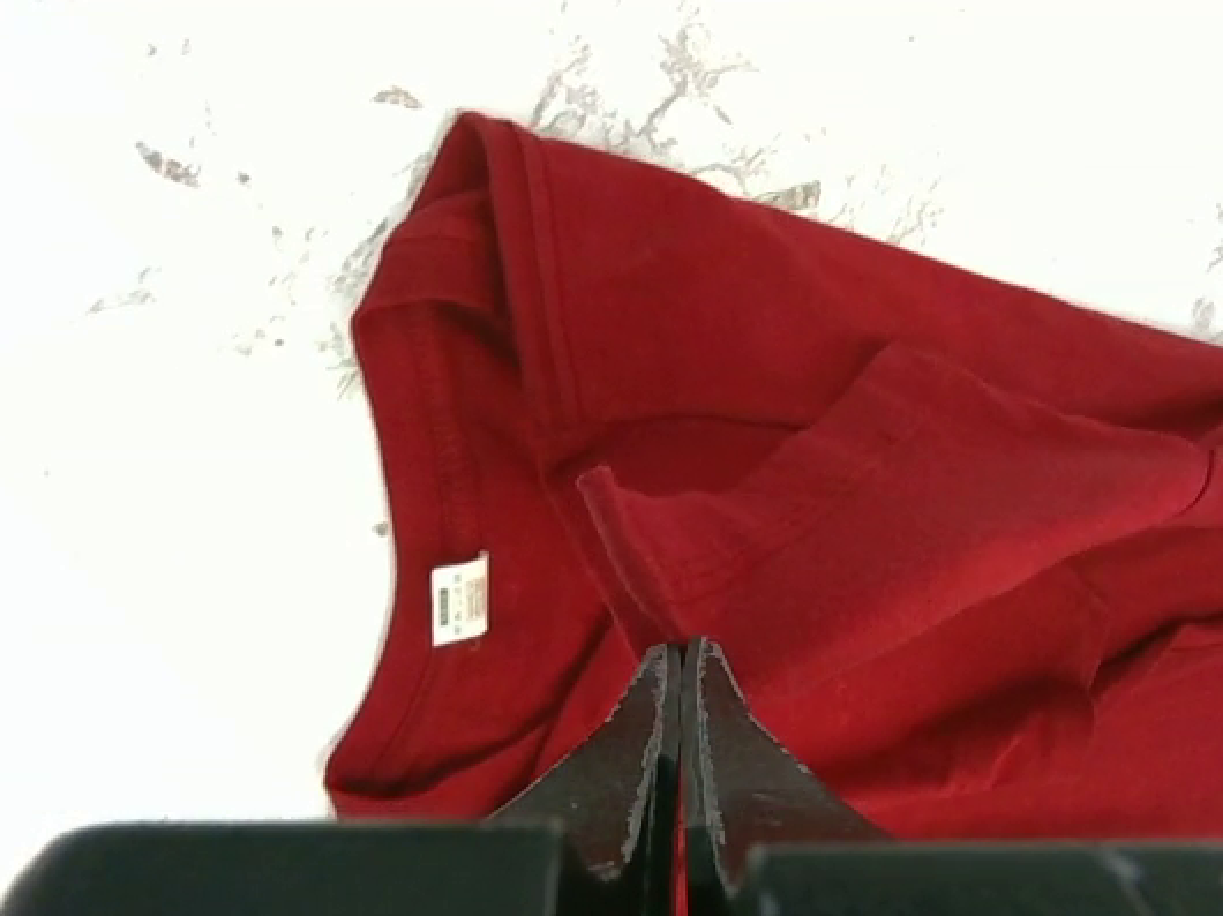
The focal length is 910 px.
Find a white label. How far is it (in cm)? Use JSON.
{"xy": [460, 587], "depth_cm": 27.9}
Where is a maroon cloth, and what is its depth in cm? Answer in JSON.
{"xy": [984, 515], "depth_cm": 26.4}
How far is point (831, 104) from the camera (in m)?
0.301
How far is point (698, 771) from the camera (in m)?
0.093
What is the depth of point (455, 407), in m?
0.273
